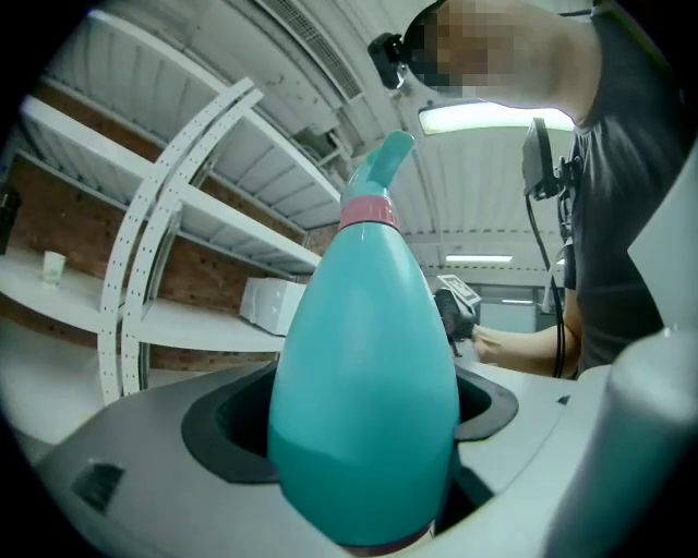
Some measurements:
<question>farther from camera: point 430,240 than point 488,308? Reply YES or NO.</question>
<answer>NO</answer>
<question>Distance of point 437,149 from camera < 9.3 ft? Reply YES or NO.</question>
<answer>YES</answer>
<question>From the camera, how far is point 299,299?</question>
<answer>2.5 ft</answer>
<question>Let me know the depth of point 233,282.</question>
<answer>3.3 ft</answer>
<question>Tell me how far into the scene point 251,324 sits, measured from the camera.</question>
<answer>2.5 ft</answer>
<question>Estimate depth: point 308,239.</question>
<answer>4.9 ft</answer>
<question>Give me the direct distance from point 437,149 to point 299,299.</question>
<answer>6.3 ft</answer>
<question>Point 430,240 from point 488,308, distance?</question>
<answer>9.1 ft</answer>
